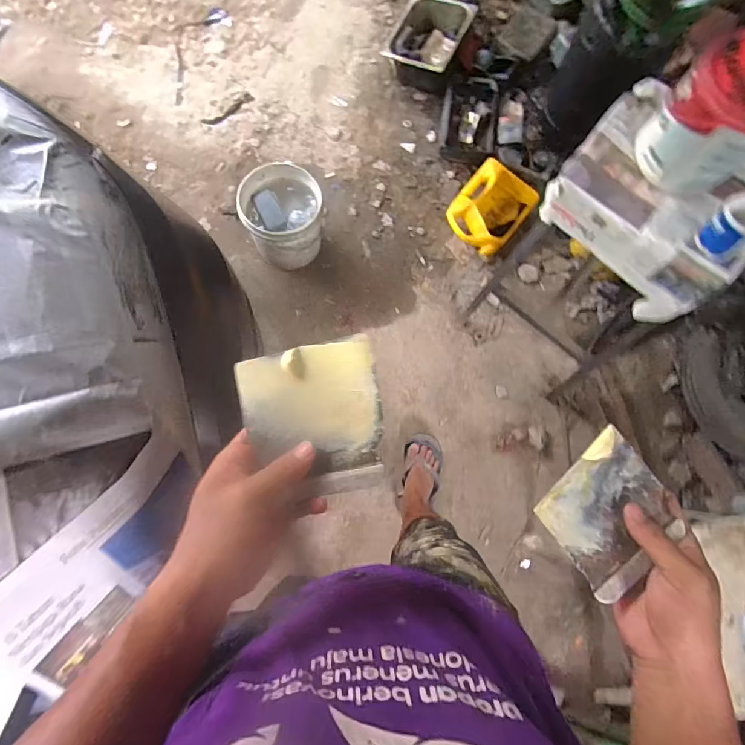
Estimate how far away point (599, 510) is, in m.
0.379
